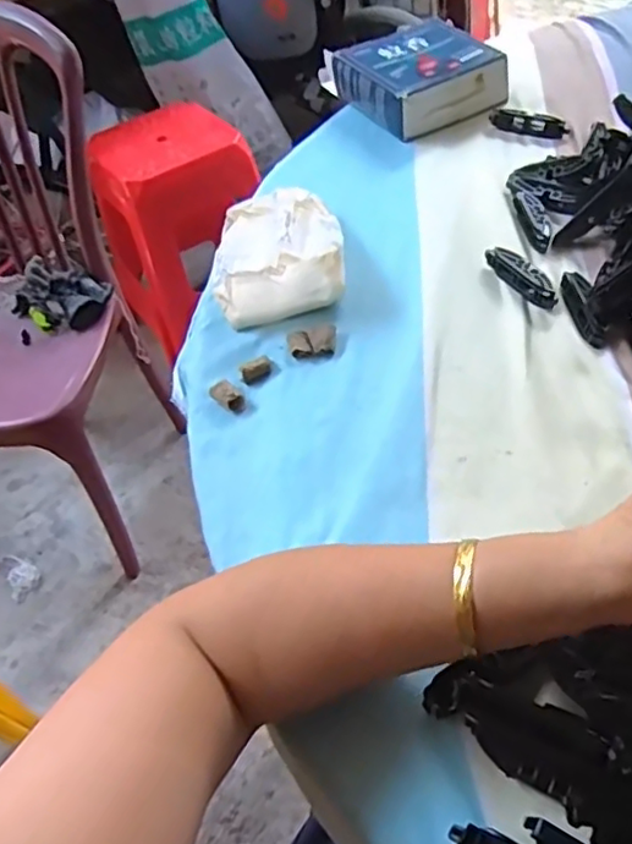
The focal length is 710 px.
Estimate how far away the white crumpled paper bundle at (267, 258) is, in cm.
59.3
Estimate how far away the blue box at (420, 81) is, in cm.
77.0
